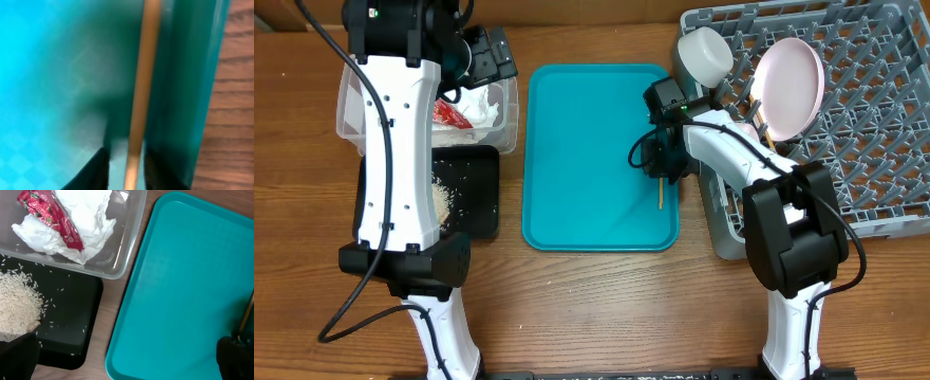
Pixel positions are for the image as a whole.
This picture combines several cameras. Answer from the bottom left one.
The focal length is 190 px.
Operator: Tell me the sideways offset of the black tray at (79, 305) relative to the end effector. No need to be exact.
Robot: Left: 98mm.
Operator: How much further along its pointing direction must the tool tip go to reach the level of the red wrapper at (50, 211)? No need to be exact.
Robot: About 275mm.
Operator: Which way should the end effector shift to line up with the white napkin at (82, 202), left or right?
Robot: Left.
